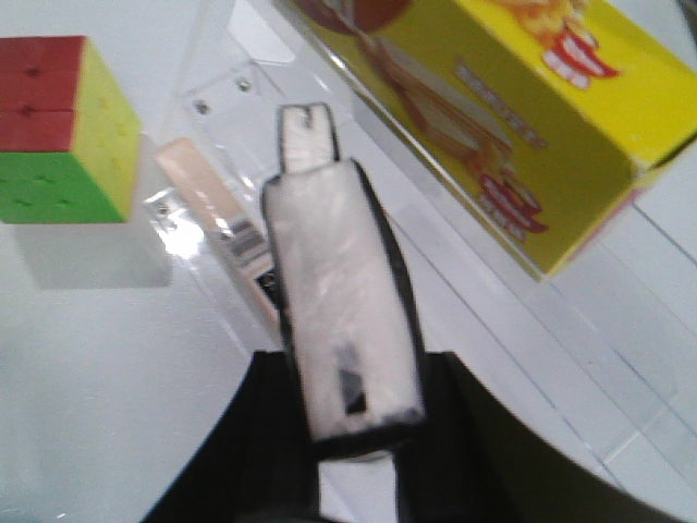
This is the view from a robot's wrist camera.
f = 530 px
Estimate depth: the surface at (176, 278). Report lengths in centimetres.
The surface at (176, 278) sits about 37.9 centimetres away.
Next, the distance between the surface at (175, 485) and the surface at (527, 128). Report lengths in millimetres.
About 147 millimetres, straight-line.
